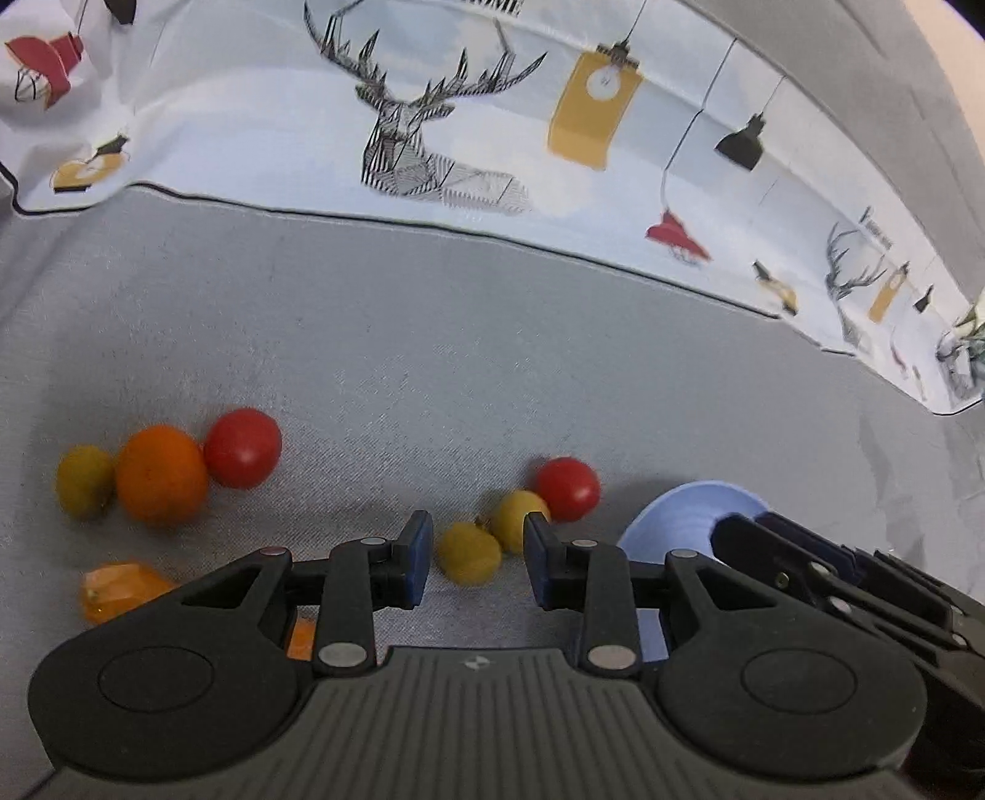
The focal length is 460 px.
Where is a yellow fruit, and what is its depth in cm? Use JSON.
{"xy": [511, 520], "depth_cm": 19.2}
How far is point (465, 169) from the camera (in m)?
0.30
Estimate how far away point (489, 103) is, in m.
0.31
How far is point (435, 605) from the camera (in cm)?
17.8
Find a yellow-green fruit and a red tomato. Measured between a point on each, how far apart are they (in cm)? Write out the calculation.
Yellow-green fruit: at (466, 554), depth ≈ 17.8 cm
Red tomato: at (241, 448), depth ≈ 15.3 cm
Offset across the image ≈ 9.4 cm
Depth offset = 17.8 − 15.3 = 2.5 cm
Straight-line distance = √(offset across the image² + depth offset²) = √(9.4² + 2.5²) = 9.7 cm
